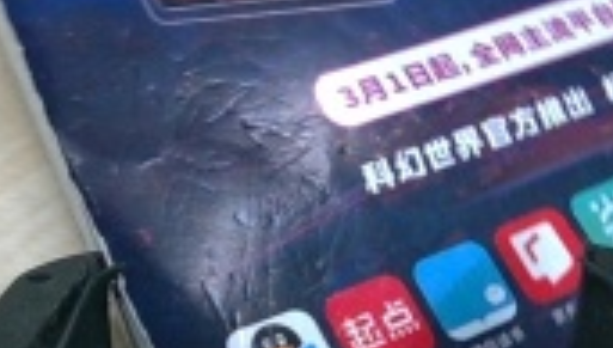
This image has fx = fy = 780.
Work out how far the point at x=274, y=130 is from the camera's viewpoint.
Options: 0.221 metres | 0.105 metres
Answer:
0.105 metres
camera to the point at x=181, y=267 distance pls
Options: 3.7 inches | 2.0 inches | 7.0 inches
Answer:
3.7 inches
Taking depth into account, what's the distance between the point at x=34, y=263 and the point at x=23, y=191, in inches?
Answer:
0.5 inches.
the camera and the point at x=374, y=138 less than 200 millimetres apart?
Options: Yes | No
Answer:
Yes
